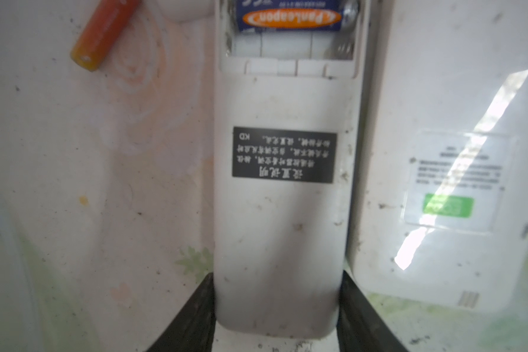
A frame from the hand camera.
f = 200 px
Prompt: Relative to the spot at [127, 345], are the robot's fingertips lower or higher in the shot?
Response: The robot's fingertips are higher in the shot.

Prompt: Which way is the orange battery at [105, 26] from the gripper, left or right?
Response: Left, I think.

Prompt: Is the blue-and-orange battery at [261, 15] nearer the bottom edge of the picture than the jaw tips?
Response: No.

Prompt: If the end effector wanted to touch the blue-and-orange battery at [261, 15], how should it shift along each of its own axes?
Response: Shift 0.4 cm left, 10.2 cm up and 2.3 cm forward.

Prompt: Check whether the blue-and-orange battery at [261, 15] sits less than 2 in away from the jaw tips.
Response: no

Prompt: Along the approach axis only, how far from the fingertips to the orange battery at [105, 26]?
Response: 5.0 cm forward.

